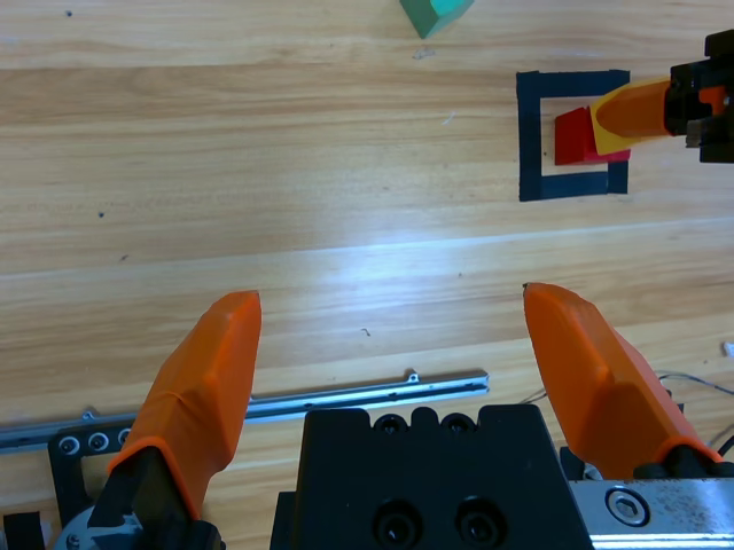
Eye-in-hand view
If you measured straight from point x=120, y=300 to point x=262, y=198 with a ruler, what would you get (inches)?
Answer: 5.1
how far is point x=618, y=460 from point x=412, y=81 in real life
Report lengths in inches.
Answer: 12.6
How much farther away does point x=728, y=202 sit than point x=262, y=198 (inches)?
Answer: 2.6
Give me the depth of point x=482, y=261. Report lengths in inches.
Answer: 14.8
Is point x=367, y=167 at less than 6in from the camera? True or false?
Answer: false
What's the camera's distance to point x=412, y=81 (inches)?
Answer: 13.7
Point x=367, y=167 from point x=482, y=261, distance (inches)?
Answer: 4.8
In terms of distance from the camera, does point x=618, y=460 exceed point x=120, y=300? True or false?
Answer: false
